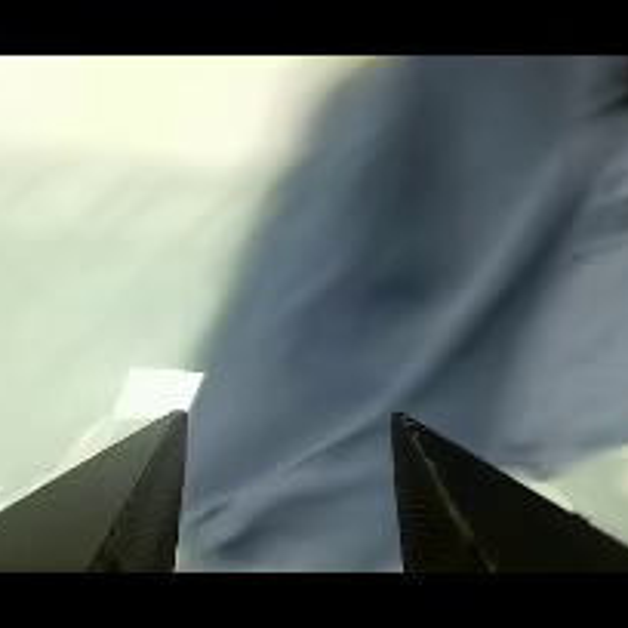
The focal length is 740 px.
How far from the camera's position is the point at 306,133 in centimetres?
24.5

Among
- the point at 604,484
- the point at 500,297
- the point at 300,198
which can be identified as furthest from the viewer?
the point at 604,484

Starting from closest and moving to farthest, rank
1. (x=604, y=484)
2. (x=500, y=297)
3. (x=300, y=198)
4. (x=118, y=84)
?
(x=118, y=84)
(x=300, y=198)
(x=500, y=297)
(x=604, y=484)

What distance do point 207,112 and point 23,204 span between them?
0.059 m

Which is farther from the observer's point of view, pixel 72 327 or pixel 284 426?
pixel 284 426

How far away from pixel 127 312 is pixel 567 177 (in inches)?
7.99

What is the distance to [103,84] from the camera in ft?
0.648

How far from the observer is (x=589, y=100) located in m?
0.310

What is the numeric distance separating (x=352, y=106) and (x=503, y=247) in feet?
0.367

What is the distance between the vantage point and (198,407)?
27.3cm

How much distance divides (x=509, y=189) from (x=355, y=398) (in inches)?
4.33

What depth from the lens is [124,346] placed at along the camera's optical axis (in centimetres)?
24.2

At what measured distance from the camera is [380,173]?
26.9 cm

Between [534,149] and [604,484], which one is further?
[604,484]

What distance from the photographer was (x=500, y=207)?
31.5cm

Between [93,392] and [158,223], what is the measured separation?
62 millimetres

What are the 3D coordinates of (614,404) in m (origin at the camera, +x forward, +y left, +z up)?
(0.453, -0.183, -0.056)

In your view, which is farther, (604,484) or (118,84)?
(604,484)

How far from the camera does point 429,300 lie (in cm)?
31.9

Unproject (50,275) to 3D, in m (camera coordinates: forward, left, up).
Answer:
(0.216, 0.077, 0.011)

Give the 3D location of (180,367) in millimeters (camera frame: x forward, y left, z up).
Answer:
(260, 47, -19)

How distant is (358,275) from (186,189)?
8.7 cm

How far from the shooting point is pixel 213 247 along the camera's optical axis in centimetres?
24.3
